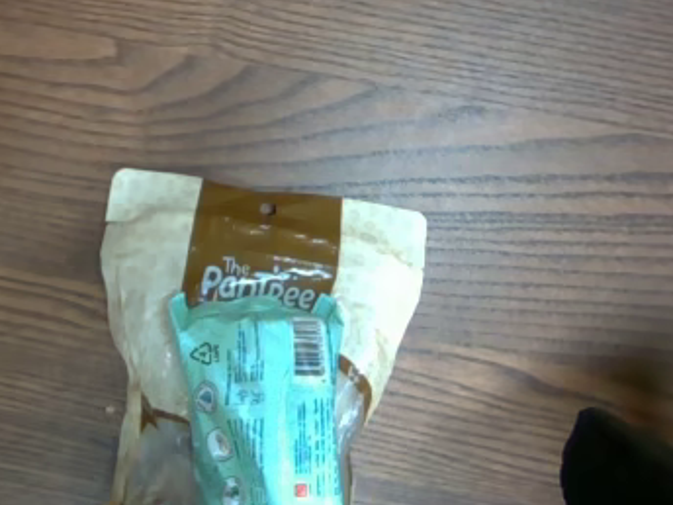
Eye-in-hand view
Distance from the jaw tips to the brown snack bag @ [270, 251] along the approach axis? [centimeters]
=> 18.4 centimeters.
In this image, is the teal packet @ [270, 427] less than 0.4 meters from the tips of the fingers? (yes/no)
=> Yes.
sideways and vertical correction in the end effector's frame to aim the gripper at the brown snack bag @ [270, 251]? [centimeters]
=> Right: 0.9 centimeters and down: 7.2 centimeters.
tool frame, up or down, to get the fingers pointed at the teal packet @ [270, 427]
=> Down.
